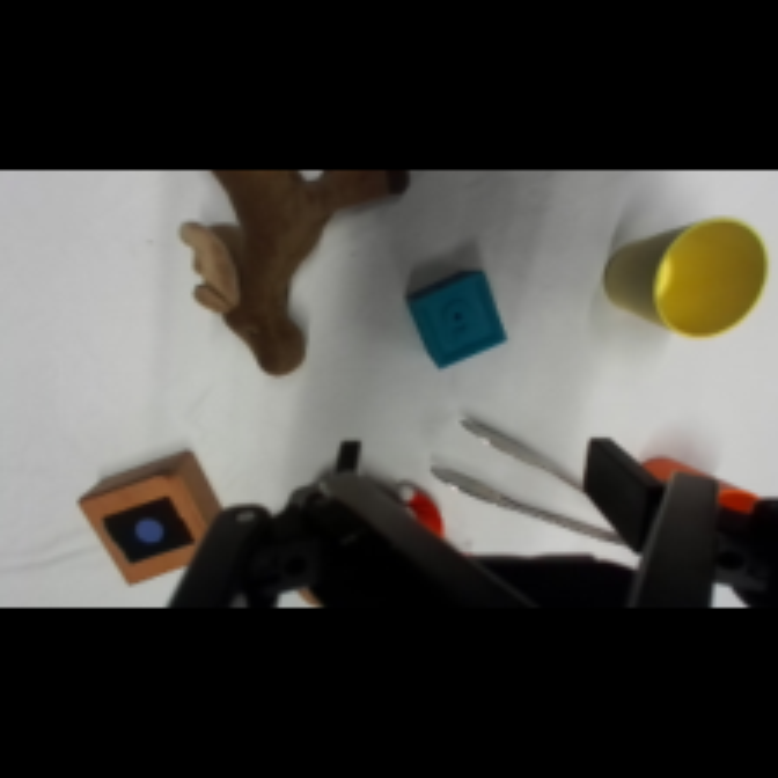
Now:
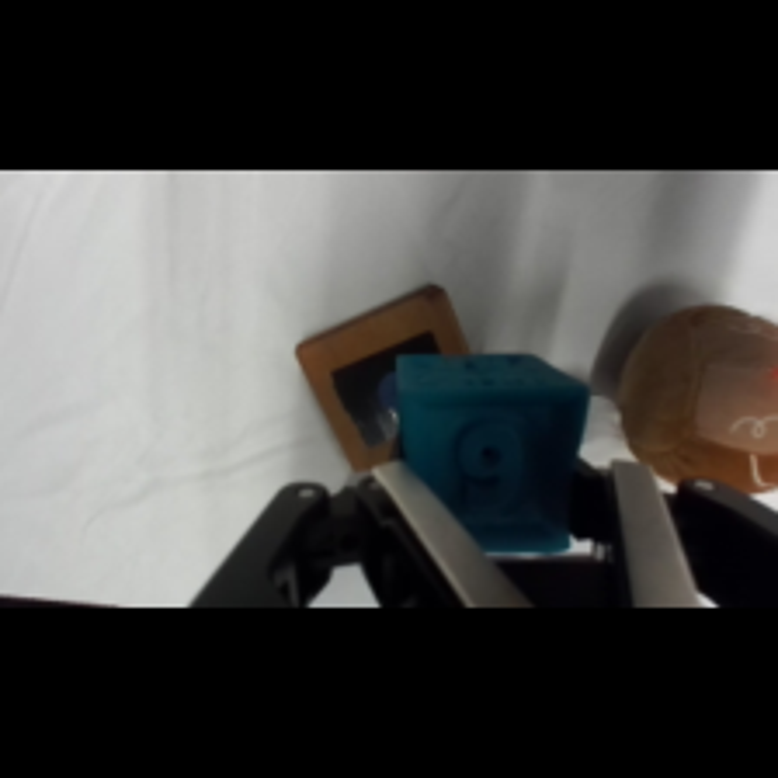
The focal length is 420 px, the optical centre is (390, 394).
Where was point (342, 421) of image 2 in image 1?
[112, 547]
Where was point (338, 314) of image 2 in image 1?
[123, 466]
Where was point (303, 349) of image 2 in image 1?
[82, 501]
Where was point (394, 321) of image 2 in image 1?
[143, 489]
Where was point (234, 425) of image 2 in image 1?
[49, 534]
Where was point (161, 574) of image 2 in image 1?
out of view
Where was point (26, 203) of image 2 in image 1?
out of view
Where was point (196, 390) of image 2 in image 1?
[19, 510]
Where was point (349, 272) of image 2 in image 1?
[129, 440]
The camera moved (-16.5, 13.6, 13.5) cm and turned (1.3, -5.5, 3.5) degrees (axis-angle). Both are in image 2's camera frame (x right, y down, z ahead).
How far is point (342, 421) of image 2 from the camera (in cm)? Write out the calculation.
Match in image 1: (112, 547)
Lens distortion: small
Corrected for the turn = (112, 547) rotated by (-1.3, 5.5, -3.5) degrees = (174, 564)
Disparity in x = 174 - 342 = -168 px
Pixels from centre = 174 - 390 = -216 px
Depth = (focal length × move right - pixels from centre × move ahead) / disparity = (420 × (-16.5) - (-216) × 13.5) / (-168) = (-6930 - (-2916)) / (-168) = -4014 / (-168) = 23.9 cm
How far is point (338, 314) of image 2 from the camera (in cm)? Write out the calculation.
Match in image 1: (123, 466)
Lens distortion: small
Corrected for the turn = (123, 466) rotated by (-1.3, 5.5, -3.5) degrees = (180, 486)
Disparity in y = 486 - 314 = 172 px
Pixels from centre = 486 - 394 = 92 px
Depth = (focal length × move down - pixels from centre × move ahead) / disparity = (420 × 13.6 - 92 × 13.5) / 172 = (5712 - 1242) / 172 = 4470 / 172 = 26.0 cm
